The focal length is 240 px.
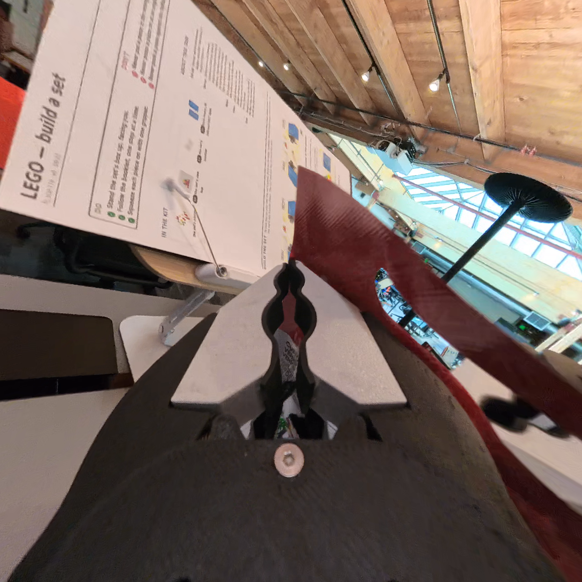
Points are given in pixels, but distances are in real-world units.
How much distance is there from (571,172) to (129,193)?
4869 mm

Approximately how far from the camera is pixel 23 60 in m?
2.379

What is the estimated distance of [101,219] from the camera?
17.6 cm

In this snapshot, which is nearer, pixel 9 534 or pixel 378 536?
pixel 378 536

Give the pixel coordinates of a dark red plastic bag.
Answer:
[362,239]

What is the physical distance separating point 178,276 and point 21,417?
174mm

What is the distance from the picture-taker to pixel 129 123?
20.2cm

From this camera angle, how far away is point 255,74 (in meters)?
0.326

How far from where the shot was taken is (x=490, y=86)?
2654 millimetres

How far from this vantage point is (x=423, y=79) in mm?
3418

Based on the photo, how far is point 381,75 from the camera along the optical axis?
3877 millimetres

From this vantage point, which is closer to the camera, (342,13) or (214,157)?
(214,157)

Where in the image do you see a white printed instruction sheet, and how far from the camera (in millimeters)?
(157, 126), 219 millimeters

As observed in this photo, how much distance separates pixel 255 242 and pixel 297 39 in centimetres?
623.0

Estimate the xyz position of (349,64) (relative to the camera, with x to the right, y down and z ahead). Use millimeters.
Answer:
(999, -3844, 4137)

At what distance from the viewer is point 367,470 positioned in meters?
0.048

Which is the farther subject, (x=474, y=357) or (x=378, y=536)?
(x=474, y=357)

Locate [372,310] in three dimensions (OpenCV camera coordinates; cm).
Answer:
(3.4, 0.8, 10.1)

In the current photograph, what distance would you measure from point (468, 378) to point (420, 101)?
515.0cm

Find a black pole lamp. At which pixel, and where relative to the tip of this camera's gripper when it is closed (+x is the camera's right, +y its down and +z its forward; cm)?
[529, 198], offset (118.0, -44.2, 105.9)
